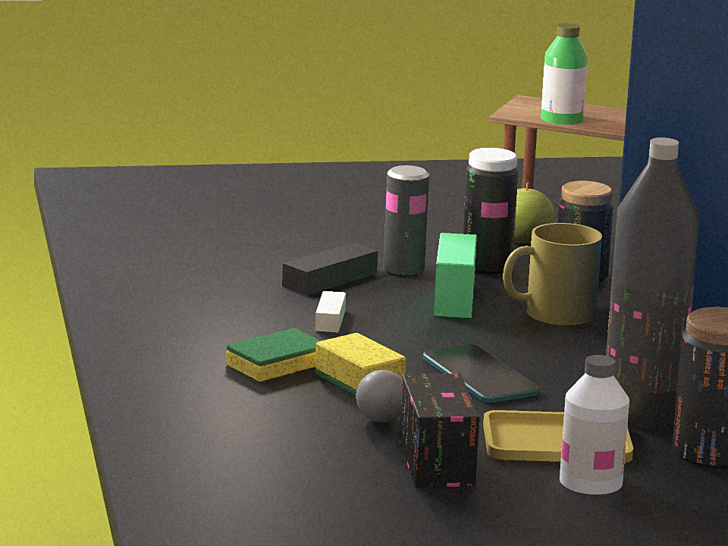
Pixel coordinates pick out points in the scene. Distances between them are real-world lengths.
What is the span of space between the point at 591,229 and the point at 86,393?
677mm

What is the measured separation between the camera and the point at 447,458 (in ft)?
7.935

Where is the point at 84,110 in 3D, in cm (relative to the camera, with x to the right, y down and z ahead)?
(-70.0, -40.7, 598.0)

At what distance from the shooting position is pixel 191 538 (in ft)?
7.527

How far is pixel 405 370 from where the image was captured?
2.665m

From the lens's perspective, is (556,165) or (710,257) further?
(556,165)

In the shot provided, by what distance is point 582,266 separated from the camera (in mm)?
2867

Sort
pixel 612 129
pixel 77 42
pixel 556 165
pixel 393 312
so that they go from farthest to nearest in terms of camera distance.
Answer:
pixel 77 42, pixel 556 165, pixel 612 129, pixel 393 312

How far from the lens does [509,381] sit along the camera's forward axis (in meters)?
2.688

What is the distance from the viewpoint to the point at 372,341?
8.864 ft

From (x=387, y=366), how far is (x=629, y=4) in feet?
15.918

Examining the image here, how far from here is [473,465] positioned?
242.5cm

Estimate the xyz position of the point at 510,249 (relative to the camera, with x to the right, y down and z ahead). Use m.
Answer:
(0.188, -0.031, 3.052)

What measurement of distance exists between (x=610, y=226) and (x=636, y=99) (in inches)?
15.00

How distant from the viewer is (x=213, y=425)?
2.557m

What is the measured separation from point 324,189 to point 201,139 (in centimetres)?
244.4
